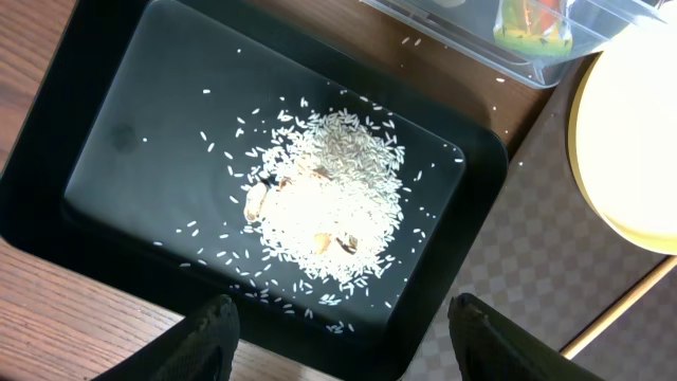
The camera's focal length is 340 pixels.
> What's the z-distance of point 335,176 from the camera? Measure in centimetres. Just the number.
24.4
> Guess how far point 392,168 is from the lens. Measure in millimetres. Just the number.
249
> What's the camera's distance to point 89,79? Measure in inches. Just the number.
8.5
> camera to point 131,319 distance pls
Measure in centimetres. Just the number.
24.7
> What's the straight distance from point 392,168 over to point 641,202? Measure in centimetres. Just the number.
20.4
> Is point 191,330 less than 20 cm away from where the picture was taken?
Yes
